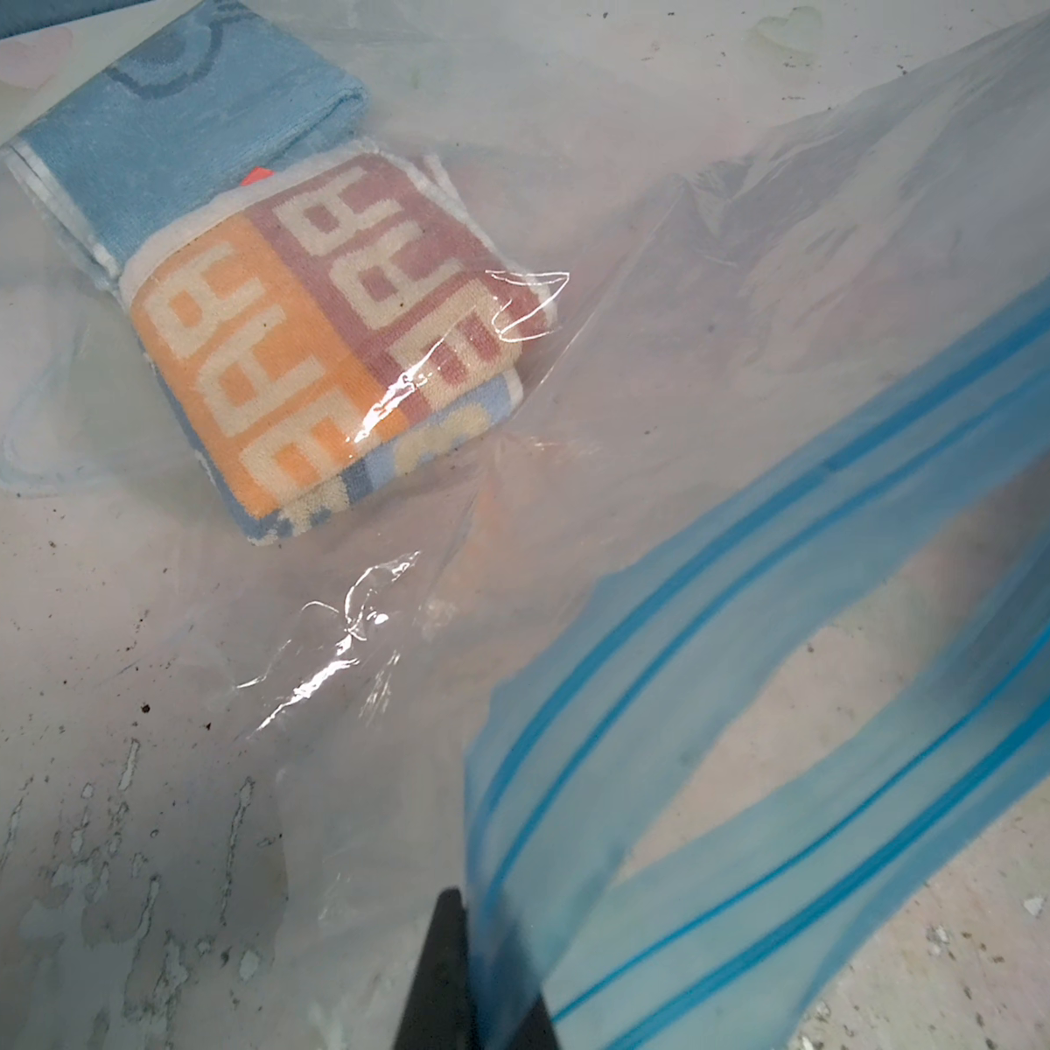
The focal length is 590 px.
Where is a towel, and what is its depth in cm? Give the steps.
Location: (220, 100)
Edges: (53, 218), (308, 48)
Span in pixels = sqrt((308 - 53)^2 + (218 - 48)^2) = 306 px
Real span: about 13.3 cm
Depth = focal length * real span / span in pixels = 590 * 13.3 / 306 = 25.6 cm
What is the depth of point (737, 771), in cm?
19.2
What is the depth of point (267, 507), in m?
0.187
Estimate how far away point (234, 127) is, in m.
0.247
